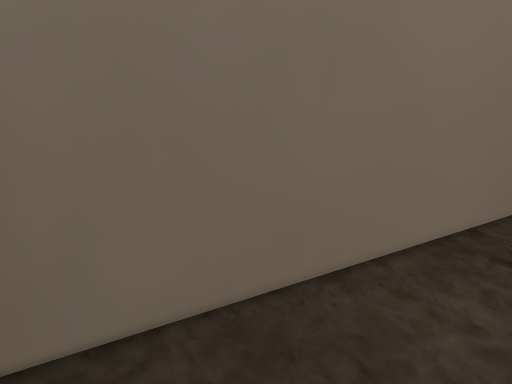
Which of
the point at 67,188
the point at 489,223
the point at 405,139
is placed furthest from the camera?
the point at 489,223

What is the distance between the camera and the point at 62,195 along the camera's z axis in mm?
550

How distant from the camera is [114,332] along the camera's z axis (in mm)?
657

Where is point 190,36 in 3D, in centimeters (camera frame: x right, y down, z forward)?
(-9.7, -23.0, 58.2)

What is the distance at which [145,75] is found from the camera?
56.4 cm

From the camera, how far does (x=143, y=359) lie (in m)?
0.62

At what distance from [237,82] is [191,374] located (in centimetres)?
46.5

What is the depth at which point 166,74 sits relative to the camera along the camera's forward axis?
579 millimetres

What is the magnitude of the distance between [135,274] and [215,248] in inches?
5.81

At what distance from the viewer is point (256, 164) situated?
0.72 m

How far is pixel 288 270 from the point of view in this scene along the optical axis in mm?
843

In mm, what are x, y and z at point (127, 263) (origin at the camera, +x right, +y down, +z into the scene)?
(-207, 115, 634)

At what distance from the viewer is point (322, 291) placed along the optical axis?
842mm

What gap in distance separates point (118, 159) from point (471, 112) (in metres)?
0.92

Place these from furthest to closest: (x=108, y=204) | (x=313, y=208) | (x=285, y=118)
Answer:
(x=313, y=208), (x=285, y=118), (x=108, y=204)

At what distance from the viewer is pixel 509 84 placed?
111.4 cm

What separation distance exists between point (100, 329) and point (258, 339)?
26.3cm

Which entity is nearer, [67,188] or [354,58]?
[67,188]

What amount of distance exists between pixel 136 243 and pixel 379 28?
0.62 metres

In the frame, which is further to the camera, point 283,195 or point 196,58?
point 283,195

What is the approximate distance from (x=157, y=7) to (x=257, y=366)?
1.822 ft

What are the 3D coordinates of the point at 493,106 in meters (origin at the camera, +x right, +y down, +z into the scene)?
(0.665, -0.239, 1.102)

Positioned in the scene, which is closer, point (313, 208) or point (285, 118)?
point (285, 118)
